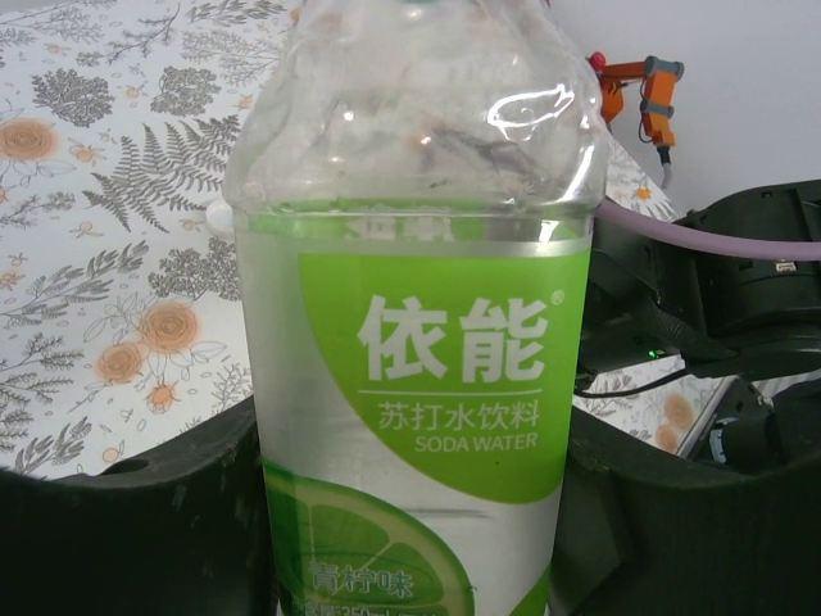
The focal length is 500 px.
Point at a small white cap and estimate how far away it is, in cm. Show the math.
Position in the image: (218, 212)
Edges: (217, 199), (220, 238)
Apparent size = √((220 − 217)² + (238 − 199)²) = 39 px
Actual size ≈ 3.4 cm
Depth = focal length × actual size / apparent size = 500 × 3.4 / 39 = 43.6 cm
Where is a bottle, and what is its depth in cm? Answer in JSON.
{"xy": [414, 185], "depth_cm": 6.7}
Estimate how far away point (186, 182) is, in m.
0.435
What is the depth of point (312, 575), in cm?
8.2
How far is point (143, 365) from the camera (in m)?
0.365
